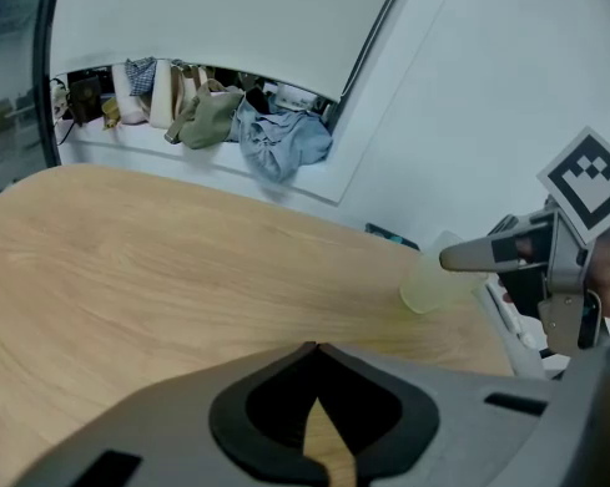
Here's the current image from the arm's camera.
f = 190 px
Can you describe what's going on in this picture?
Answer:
A wrist-style camera looks over a wooden table where another gripper on the right is at a pale translucent cup, with clothes and other items piled on a white shelf behind.
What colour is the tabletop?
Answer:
Light wood brown
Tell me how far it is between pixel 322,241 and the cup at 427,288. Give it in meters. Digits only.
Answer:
0.150
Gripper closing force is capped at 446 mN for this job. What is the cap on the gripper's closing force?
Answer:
446 mN
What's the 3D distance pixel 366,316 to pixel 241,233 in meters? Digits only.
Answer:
0.175
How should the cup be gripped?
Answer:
Gently, by its sides, keeping it upright
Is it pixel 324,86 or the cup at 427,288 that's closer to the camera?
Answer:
cup at 427,288
